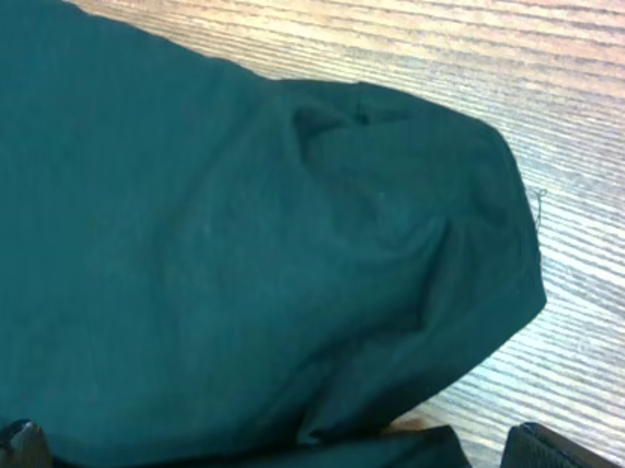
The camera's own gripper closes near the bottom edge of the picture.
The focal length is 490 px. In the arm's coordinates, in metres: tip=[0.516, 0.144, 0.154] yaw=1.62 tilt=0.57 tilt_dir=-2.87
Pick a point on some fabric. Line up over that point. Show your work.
Fabric: at (149, 249)
Going straight down, the gripper lands at: (317, 376)
Error right in the image ≈ -0.089 m
Error up in the image ≈ 0.065 m
Image right, in the arm's axes = (cos(yaw), sin(yaw)) = (cos(1.62), sin(1.62)) = (-0.049, 0.999)
Image up, in the arm's axes = (-sin(yaw), cos(yaw)) = (-0.999, -0.049)
Move = error right × image right + error up × image up = -0.089 × (-0.049, 0.999) + 0.065 × (-0.999, -0.049) = (-0.061, -0.092) m
Target = tip + move = (0.516, 0.144) + (-0.061, -0.092) = (0.455, 0.052) m
Length of the move = √((-0.061)² + (-0.092)²) = 0.110 m
Lined up before moving (within 0.02 m)? 0.110 ≥ 0.02, so no
